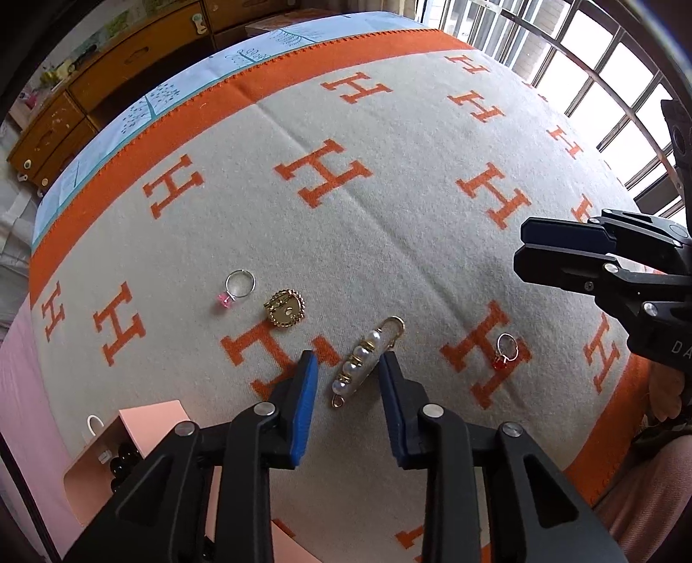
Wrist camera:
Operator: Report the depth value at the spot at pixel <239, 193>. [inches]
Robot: 5.9 in
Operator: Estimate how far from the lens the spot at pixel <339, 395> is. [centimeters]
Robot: 12.3 cm
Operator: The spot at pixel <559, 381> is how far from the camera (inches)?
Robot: 4.8 in
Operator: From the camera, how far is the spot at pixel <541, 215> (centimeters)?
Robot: 15.2 cm
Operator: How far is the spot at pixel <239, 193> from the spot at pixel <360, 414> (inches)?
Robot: 5.8 in
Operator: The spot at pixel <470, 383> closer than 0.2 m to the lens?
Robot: Yes
